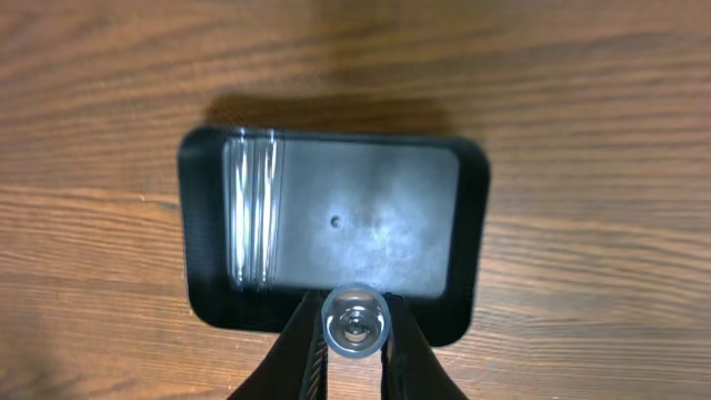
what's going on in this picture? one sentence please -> a gripper is holding a clear tube near the edge of a black tray on a wood-grain surface, with more clear tubes lying at the left side of the tray.
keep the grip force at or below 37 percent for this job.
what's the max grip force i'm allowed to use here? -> 37 percent
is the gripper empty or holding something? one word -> holding
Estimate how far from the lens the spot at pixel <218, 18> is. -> Around 238 mm
